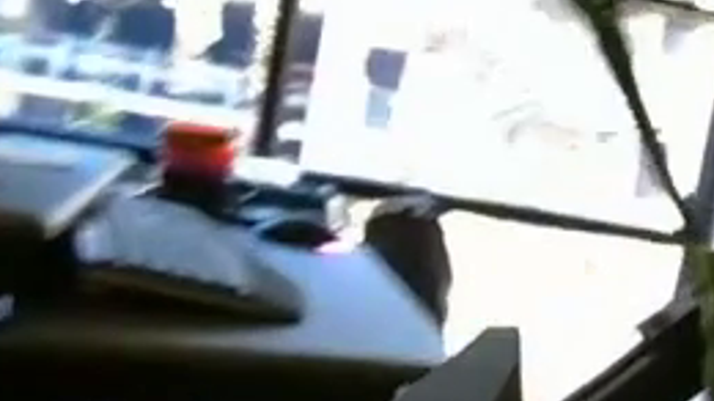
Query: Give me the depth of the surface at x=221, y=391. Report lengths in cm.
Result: 78 cm from the camera.
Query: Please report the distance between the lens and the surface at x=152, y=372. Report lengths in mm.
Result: Estimated at 759 mm.
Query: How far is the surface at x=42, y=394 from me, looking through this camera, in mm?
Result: 729 mm from the camera.
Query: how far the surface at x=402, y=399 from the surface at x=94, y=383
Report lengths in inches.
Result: That's roughly 28 in.
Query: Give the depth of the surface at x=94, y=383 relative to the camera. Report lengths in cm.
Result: Maybe 74 cm.
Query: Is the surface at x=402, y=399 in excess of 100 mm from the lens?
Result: no
